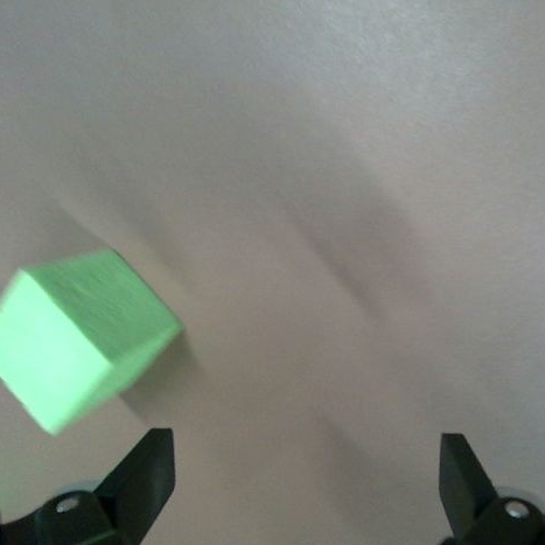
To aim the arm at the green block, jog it 11.1 cm to the left and 3.4 cm up.
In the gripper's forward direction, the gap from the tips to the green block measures 4.7 cm.
